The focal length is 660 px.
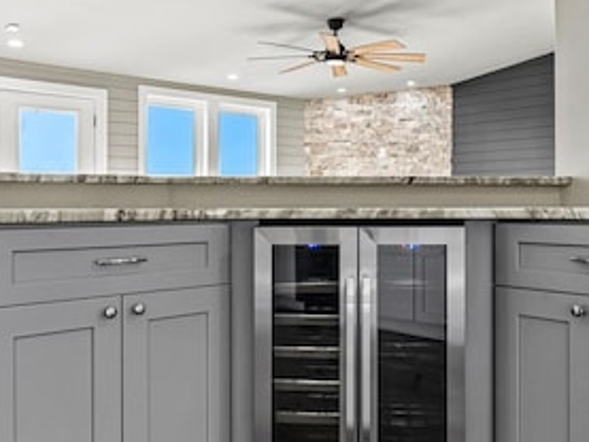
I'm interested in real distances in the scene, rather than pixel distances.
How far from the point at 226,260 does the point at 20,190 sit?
2.25ft

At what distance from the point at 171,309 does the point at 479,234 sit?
937mm

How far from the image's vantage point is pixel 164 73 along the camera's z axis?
24.6 ft

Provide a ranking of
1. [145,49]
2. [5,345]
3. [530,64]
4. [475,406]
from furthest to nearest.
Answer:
[530,64]
[145,49]
[475,406]
[5,345]

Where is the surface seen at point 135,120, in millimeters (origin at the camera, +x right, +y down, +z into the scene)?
(-1789, -1140, 7543)

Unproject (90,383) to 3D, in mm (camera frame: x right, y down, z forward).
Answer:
(-529, 425, 1745)

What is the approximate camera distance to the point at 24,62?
6.75 meters

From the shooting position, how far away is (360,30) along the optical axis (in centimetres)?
691

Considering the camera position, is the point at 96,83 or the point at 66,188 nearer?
the point at 66,188

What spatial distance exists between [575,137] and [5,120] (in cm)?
583

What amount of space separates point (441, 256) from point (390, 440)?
1.89 ft

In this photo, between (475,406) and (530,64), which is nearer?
(475,406)

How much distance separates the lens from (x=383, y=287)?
195cm

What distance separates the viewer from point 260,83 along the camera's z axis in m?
8.35

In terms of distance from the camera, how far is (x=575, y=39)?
2.41 metres

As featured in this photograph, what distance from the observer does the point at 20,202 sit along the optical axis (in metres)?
2.11

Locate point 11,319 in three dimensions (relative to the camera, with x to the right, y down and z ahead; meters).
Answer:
(-0.69, 0.24, 1.64)

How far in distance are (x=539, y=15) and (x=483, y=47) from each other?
91cm

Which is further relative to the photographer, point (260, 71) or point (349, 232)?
point (260, 71)

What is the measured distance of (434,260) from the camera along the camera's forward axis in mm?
1948

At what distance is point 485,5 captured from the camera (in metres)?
6.33

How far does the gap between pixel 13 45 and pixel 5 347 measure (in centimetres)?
538

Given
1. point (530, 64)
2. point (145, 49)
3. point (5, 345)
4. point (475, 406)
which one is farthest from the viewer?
point (530, 64)
